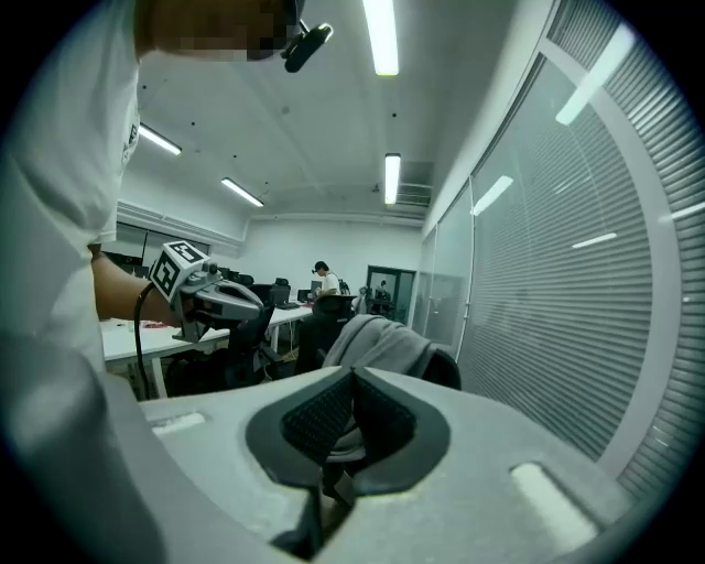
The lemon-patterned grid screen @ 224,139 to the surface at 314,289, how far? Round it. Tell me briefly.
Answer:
I can't tell, because I don't see any lemon-patterned grid screen.
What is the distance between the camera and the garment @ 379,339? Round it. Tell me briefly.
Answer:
The distance between the lens and the garment @ 379,339 is 31 centimetres.
